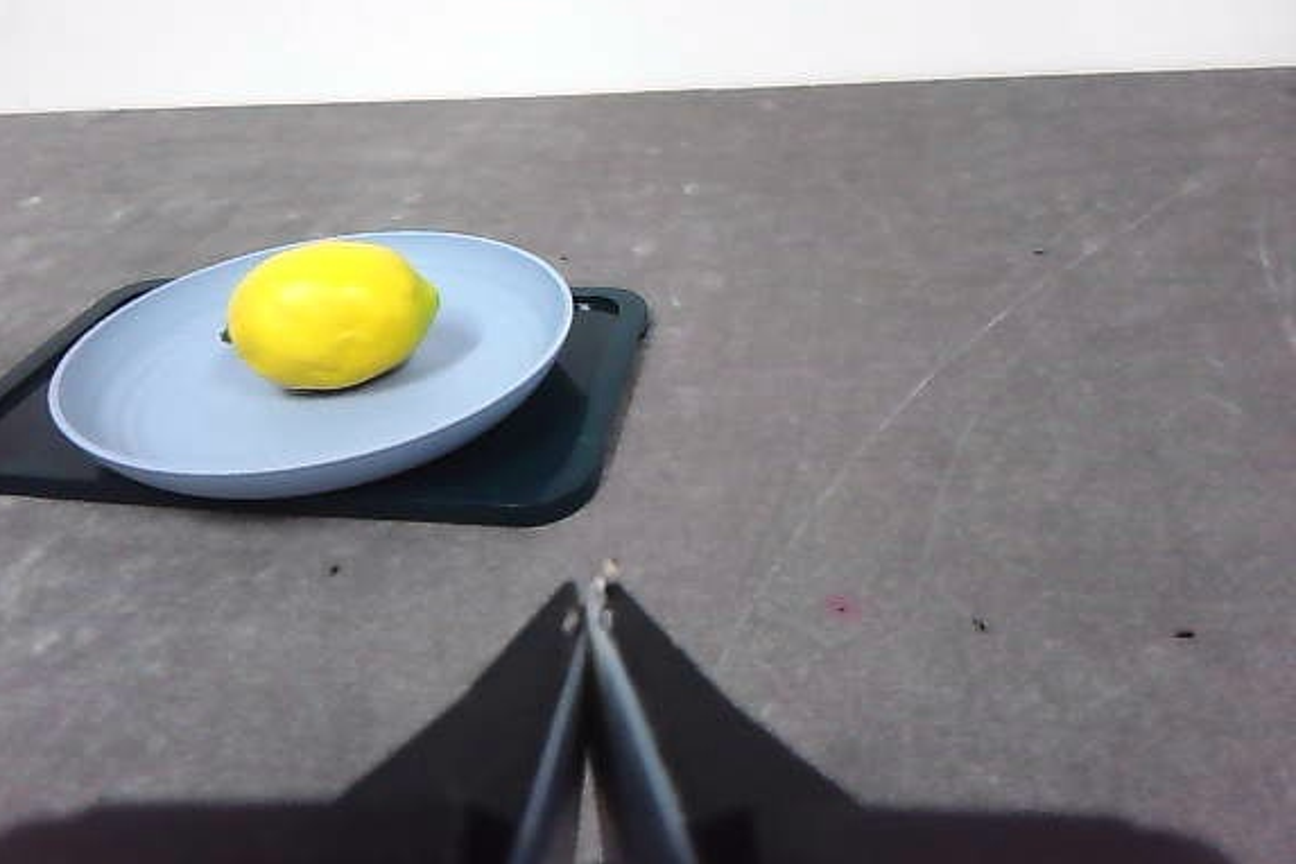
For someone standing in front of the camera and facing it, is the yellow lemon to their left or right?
right

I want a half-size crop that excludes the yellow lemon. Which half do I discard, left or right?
left

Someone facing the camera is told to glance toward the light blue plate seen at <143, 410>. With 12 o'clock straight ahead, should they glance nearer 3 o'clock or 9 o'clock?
3 o'clock

